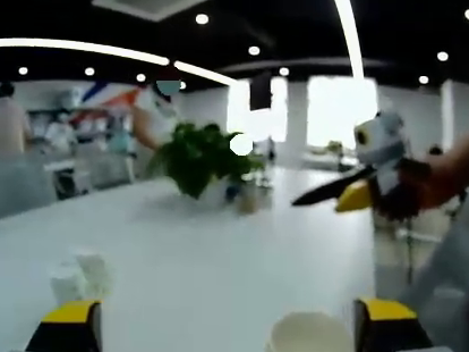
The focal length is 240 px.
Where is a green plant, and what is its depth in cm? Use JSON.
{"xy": [198, 157], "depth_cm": 72.3}
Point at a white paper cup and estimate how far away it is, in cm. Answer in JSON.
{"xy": [308, 348], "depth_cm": 17.7}
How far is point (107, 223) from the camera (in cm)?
71.9
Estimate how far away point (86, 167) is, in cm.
225.0
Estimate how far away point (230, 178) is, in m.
0.871
